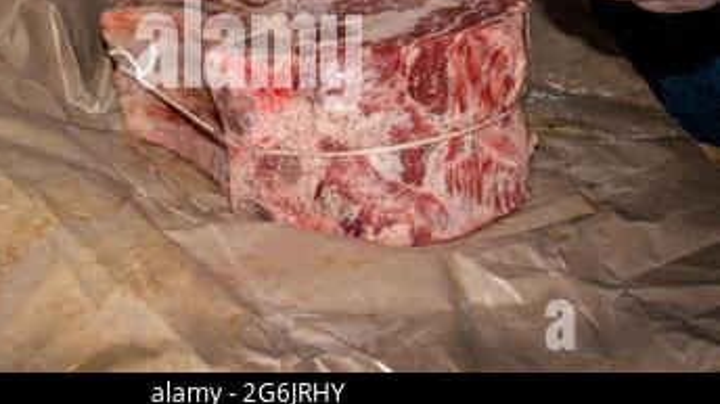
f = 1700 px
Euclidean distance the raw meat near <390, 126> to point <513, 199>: 78mm
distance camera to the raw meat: 794mm
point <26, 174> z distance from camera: 788mm
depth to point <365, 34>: 796mm
